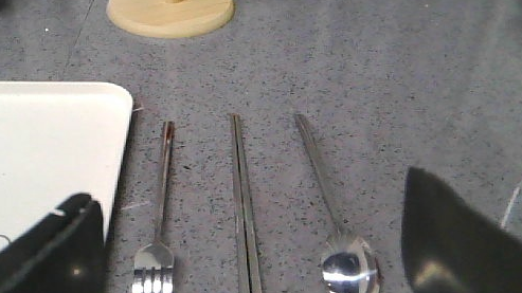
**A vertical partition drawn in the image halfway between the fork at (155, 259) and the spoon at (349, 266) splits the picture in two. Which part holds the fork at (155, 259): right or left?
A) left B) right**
A

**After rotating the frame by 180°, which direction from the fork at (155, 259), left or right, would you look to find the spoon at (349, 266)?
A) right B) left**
B

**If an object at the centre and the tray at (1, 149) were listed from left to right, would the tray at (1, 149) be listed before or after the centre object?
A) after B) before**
B

